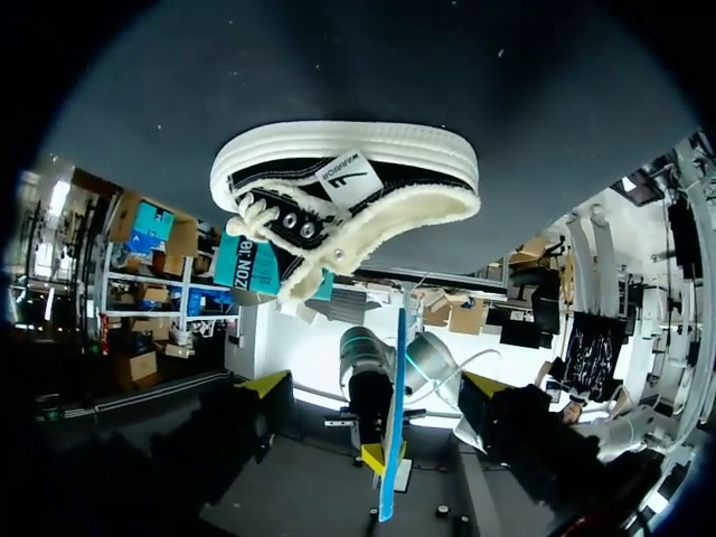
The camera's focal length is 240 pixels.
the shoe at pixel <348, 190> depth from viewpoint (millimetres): 145
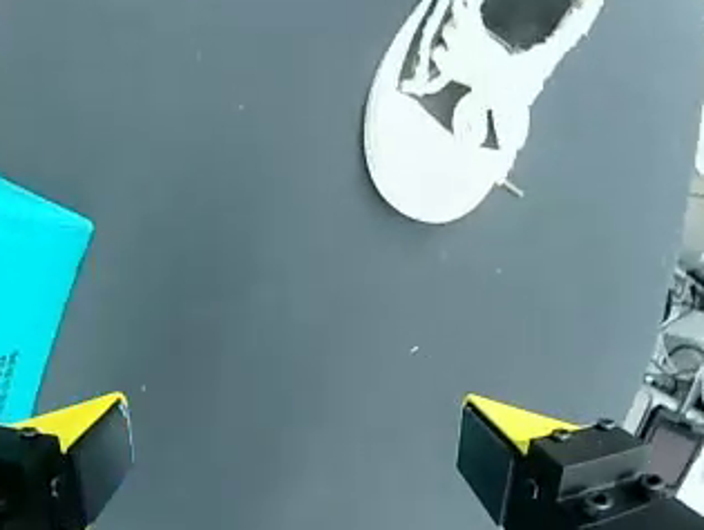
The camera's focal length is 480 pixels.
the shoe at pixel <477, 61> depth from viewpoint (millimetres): 243
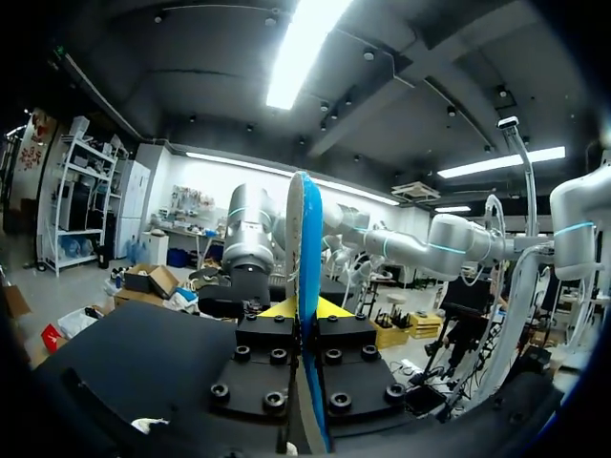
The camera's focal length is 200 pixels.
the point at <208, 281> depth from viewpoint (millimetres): 1222
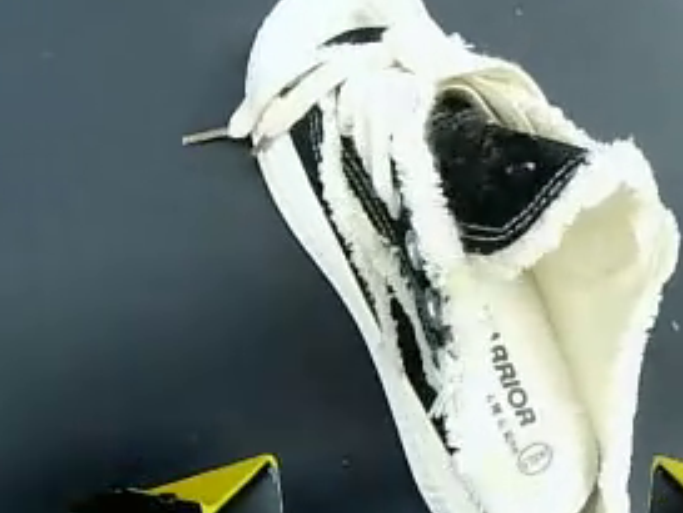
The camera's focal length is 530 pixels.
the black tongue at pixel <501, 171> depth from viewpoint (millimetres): 120
